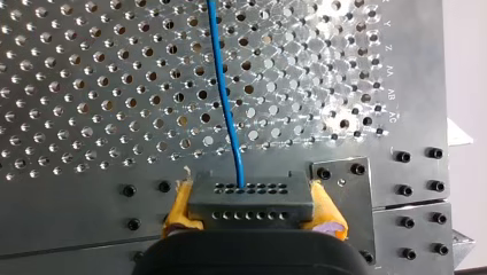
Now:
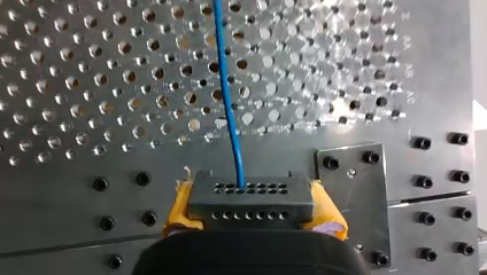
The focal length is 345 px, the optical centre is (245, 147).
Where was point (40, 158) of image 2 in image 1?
[79, 169]
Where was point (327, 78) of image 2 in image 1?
[321, 101]
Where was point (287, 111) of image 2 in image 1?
[287, 129]
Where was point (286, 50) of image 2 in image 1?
[286, 78]
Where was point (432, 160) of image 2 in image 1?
[412, 172]
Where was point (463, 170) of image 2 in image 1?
[439, 180]
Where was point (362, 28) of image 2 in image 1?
[351, 58]
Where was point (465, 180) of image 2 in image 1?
[440, 189]
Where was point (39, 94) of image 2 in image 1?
[79, 115]
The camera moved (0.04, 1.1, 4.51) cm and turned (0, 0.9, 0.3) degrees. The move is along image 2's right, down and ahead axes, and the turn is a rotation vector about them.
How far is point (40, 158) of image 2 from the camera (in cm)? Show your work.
In image 1: (79, 169)
Lens distortion: small
Without the rotation = (79, 169) rotated by (0, -0.9, -0.3) degrees = (72, 170)
Disparity in x = 72 - 40 = 32 px
Pixels from centre = 72 - 245 = -173 px
Depth = (focal length * move right - pixels from centre * move ahead) / disparity = (345 * 0.04 - (-173) * 4.51) / 32 = (13.8 - (-780.23)) / 32 = 794.03 / 32 = 24.8 cm
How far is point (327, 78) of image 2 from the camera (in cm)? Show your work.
In image 1: (321, 101)
Lens distortion: small
Without the rotation = (321, 101) rotated by (0, -0.9, -0.3) degrees = (315, 101)
Disparity in y = 101 - 78 = 23 px
Pixels from centre = 101 - 147 = -46 px
Depth = (focal length * move down - pixels from centre * move ahead) / disparity = (345 * 1.1 - (-46) * 4.51) / 23 = (379.5 - (-207.46)) / 23 = 586.96 / 23 = 25.5 cm
